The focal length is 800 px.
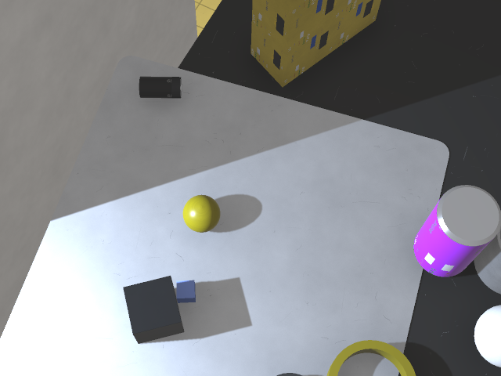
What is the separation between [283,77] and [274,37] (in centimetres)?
6.8

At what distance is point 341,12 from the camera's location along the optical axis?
3.082ft

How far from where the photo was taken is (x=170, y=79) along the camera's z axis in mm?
969

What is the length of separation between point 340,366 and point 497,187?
0.296 metres

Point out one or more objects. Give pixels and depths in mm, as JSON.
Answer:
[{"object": "block", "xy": [153, 309], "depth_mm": 836}, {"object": "ball", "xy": [201, 213], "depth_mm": 887}]

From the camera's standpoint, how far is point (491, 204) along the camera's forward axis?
81.1 centimetres

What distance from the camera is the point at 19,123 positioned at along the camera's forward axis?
1.171 metres

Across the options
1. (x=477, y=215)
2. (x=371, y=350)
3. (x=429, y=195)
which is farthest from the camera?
(x=429, y=195)

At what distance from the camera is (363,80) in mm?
1003

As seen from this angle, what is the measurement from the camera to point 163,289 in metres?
0.844

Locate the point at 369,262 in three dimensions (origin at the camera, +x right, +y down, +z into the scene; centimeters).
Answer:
(13.6, 8.5, 91.3)

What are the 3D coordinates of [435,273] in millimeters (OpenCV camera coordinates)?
(208, 96, 899)

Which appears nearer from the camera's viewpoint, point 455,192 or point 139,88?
point 455,192

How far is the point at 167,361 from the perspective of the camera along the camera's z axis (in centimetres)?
86.7

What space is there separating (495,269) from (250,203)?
0.931 feet

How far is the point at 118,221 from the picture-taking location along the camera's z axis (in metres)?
0.926

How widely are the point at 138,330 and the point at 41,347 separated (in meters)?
0.122

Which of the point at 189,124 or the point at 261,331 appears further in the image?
the point at 189,124
